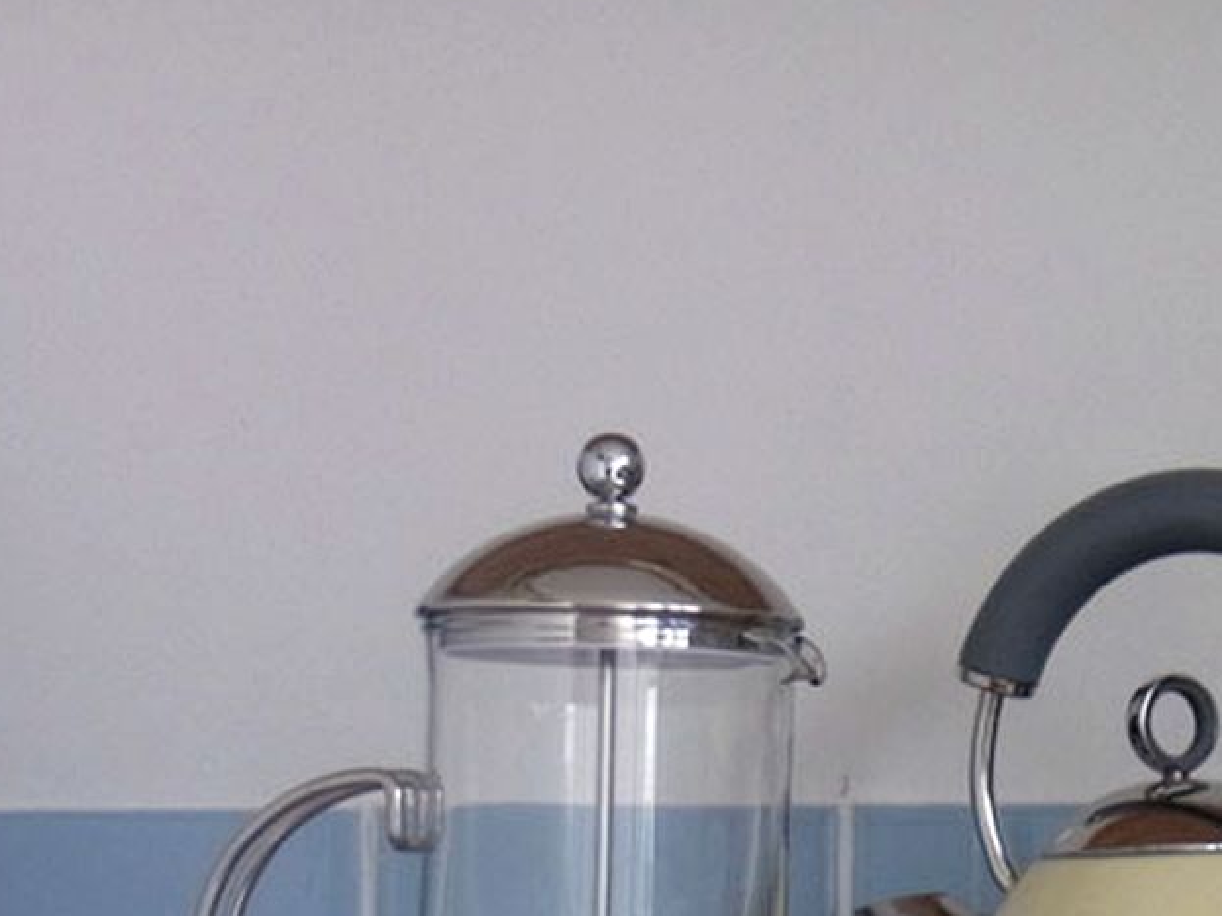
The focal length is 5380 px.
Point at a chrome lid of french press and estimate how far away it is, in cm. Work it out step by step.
Position in the image: (618, 581)
Edge pixels: (448, 571), (793, 607)
Apparent span = √((793 - 448)² + (607 - 571)²) = 347 px
True span ≈ 9.5 cm
Depth = focal length × true span / apparent span = 5380 × 9.5 / 347 = 147.3 cm
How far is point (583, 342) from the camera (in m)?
1.75
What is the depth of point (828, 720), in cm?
172.5
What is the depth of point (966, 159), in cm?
174.8
